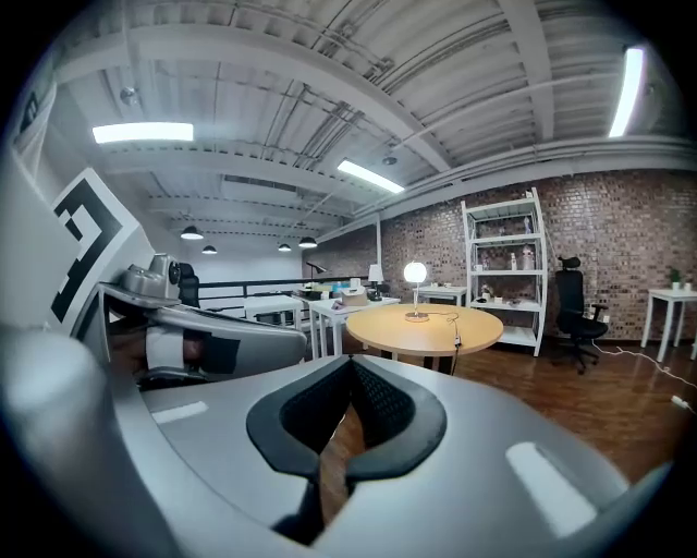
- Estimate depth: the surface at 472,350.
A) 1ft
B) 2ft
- B
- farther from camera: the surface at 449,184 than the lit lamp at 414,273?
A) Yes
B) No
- A
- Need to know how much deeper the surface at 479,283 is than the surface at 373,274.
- 2ft
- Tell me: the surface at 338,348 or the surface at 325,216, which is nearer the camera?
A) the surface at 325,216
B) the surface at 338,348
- B
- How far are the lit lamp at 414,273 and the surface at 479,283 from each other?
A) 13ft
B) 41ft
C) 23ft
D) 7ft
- D
